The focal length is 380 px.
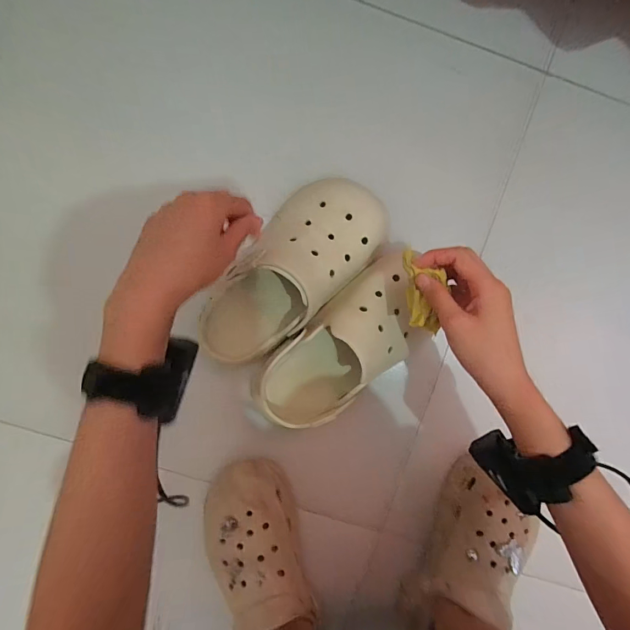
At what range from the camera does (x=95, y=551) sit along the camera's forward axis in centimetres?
23.1

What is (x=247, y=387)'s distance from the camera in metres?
0.461

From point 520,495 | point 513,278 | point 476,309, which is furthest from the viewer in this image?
point 513,278

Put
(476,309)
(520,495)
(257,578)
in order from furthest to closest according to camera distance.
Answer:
(257,578)
(520,495)
(476,309)

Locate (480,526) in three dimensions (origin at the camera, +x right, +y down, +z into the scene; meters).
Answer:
(0.186, 0.239, 0.427)

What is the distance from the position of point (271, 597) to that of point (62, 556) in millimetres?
254

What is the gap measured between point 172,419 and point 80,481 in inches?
3.47

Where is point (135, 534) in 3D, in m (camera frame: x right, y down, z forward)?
(-0.119, 0.145, 0.250)

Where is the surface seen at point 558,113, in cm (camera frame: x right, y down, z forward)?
(35.6, -29.4, 55.2)

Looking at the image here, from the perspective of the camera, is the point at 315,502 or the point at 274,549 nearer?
the point at 274,549

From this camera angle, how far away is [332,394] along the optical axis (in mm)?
453

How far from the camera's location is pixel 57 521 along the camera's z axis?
231 millimetres

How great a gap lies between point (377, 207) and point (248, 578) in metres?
0.425

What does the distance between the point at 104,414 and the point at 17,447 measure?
19.68 inches

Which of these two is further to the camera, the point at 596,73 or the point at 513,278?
the point at 513,278

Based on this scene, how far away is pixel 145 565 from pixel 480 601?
342 millimetres

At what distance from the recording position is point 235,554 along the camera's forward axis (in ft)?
1.359

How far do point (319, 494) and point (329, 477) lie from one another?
26 mm

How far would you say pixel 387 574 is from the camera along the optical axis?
504 mm

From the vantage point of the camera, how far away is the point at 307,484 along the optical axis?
1.595ft

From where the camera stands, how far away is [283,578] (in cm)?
40.7

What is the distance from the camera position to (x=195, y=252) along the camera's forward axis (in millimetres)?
273

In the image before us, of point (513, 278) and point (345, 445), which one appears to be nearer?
point (345, 445)
